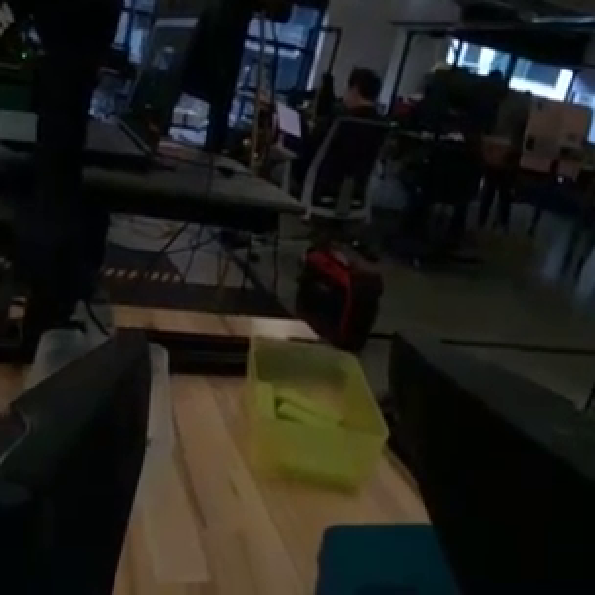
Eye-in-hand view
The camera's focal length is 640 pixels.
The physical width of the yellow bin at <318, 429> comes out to 13.3 centimeters.
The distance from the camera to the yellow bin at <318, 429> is 57.9 centimeters.
